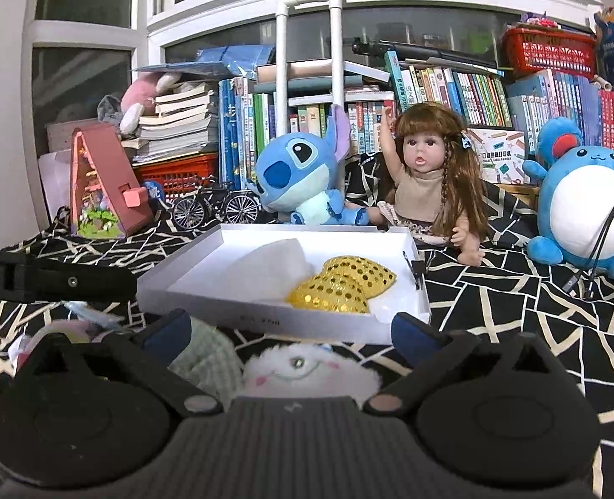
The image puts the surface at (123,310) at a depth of 0.328 m.
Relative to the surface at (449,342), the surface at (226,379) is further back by 0.100 m.
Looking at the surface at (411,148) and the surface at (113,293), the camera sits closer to the surface at (113,293).
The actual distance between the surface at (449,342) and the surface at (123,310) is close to 0.357 m.
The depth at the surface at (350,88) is 0.539 m.
